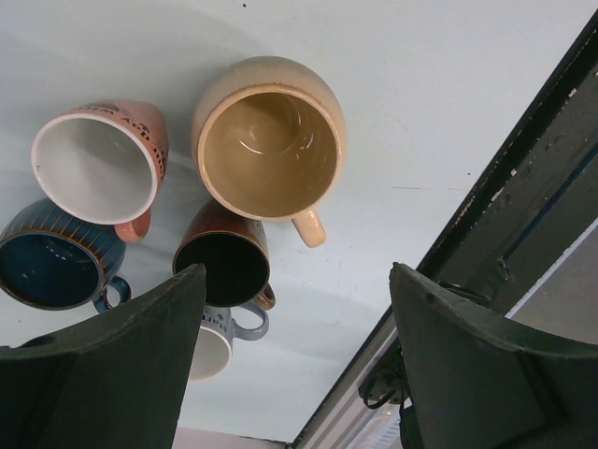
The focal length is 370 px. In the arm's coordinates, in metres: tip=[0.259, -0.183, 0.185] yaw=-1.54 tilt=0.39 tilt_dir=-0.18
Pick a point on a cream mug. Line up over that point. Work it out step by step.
Cream mug: pixel (268, 135)
Where the gripper would land: (281, 151)
Gap right in the picture ≈ -0.011 m
Gap up in the picture ≈ 0.011 m
Picture right, in the arm's axes = (cos(yaw), sin(yaw)) = (cos(-1.54), sin(-1.54)) = (0.031, -1.000)
Picture up, in the arm's axes = (-sin(yaw), cos(yaw)) = (1.000, 0.031)
Move = gap right × picture right + gap up × picture up = -0.011 × (0.031, -1.000) + 0.011 × (1.000, 0.031) = (0.011, 0.011) m
Goal = tip + move = (0.259, -0.183) + (0.011, 0.011) = (0.270, -0.172) m
Length of the move = √(0.011² + 0.011²) = 0.016 m
Already lined up (within 0.02 m)? 0.016 < 0.02, so yes
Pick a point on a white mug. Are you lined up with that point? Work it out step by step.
White mug: pixel (212, 355)
Where the gripper would land: (281, 151)
Gap right in the picture ≈ -0.067 m
Gap up in the picture ≈ -0.156 m
Picture right, in the arm's axes = (cos(yaw), sin(yaw)) = (cos(-1.54), sin(-1.54)) = (0.031, -1.000)
Picture up, in the arm's axes = (-sin(yaw), cos(yaw)) = (1.000, 0.031)
Move = gap right × picture right + gap up × picture up = -0.067 × (0.031, -1.000) + (-0.156) × (1.000, 0.031) = (-0.158, 0.062) m
Goal = tip + move = (0.259, -0.183) + (-0.158, 0.062) = (0.101, -0.121) m
Length of the move = √((-0.158)² + 0.062²) = 0.170 m
Lined up (within 0.02 m)? 0.170 ≥ 0.02, so no
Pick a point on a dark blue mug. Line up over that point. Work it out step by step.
Dark blue mug: pixel (61, 261)
Where the gripper would land: (281, 151)
Gap right in the picture ≈ -0.198 m
Gap up in the picture ≈ -0.091 m
Picture right, in the arm's axes = (cos(yaw), sin(yaw)) = (cos(-1.54), sin(-1.54)) = (0.031, -1.000)
Picture up, in the arm's axes = (-sin(yaw), cos(yaw)) = (1.000, 0.031)
Move = gap right × picture right + gap up × picture up = -0.198 × (0.031, -1.000) + (-0.091) × (1.000, 0.031) = (-0.097, 0.195) m
Goal = tip + move = (0.259, -0.183) + (-0.097, 0.195) = (0.162, 0.012) m
Length of the move = √((-0.097)² + 0.195²) = 0.218 m
Already lined up (within 0.02 m)? 0.218 ≥ 0.02, so no
